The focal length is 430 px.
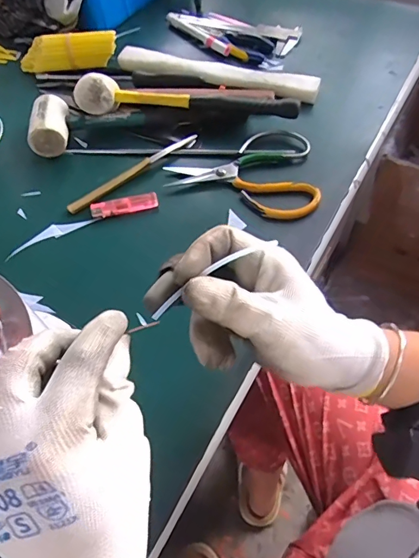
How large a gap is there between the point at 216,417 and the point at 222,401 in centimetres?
1.4

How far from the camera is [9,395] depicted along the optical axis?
7.66 inches

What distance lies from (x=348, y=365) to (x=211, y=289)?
9.9cm

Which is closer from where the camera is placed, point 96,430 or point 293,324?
point 96,430

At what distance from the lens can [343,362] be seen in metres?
0.269

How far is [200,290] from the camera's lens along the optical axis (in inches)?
9.75

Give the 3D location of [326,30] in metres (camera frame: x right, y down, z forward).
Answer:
(0.194, -0.413, 0.700)

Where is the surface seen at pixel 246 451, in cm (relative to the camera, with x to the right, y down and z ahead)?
(6.9, 32.0, 83.0)

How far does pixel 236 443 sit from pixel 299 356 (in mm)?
633

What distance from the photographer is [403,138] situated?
1270mm

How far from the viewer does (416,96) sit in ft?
3.767

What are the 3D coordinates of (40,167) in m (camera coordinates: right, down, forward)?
(-0.221, -0.146, 0.554)

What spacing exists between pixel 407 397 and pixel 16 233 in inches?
17.05

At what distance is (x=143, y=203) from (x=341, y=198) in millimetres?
232

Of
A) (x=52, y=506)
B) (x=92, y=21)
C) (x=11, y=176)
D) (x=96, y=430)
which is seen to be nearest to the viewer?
(x=52, y=506)

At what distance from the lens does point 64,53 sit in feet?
2.058

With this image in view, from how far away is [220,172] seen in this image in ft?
1.700

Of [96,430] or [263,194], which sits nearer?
[96,430]

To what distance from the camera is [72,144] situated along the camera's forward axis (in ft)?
1.876

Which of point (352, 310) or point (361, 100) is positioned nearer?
point (361, 100)

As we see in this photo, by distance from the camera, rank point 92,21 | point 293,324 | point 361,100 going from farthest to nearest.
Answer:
point 92,21 → point 361,100 → point 293,324

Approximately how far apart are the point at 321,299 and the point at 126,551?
0.557 ft

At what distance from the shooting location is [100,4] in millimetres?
668
